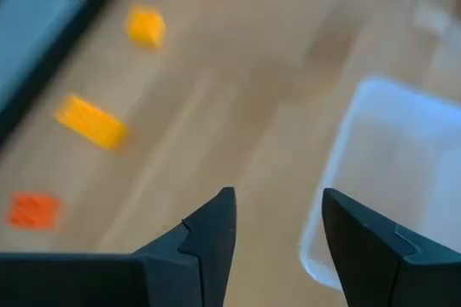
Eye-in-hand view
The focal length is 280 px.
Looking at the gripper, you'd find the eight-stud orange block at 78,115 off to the left in this shot.
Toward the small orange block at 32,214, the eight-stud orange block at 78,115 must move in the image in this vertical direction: down.
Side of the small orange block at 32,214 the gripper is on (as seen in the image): right
